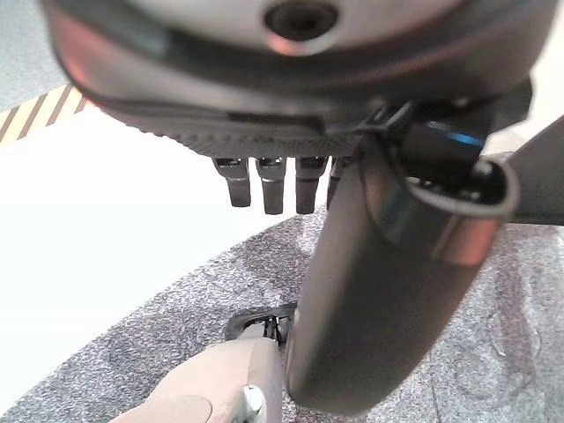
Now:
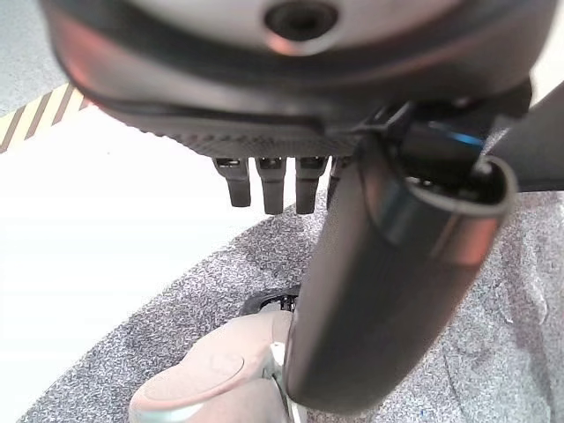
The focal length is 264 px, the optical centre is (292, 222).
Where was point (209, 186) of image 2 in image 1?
[200, 197]
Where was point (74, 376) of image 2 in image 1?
[47, 388]
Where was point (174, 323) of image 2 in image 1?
[154, 338]
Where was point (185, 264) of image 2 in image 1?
[170, 278]
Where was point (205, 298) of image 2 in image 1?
[188, 313]
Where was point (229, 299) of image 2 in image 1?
[213, 316]
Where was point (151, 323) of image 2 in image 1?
[130, 337]
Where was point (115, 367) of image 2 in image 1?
[89, 380]
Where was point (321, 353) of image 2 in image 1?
on the gripper
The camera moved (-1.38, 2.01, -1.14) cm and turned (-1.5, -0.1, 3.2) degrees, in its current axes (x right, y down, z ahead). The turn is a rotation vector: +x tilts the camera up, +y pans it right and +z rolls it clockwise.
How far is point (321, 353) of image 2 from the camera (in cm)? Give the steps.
Same point in image 1: it moves with the camera, so can't triangulate
Depth ≈ 6.4 cm
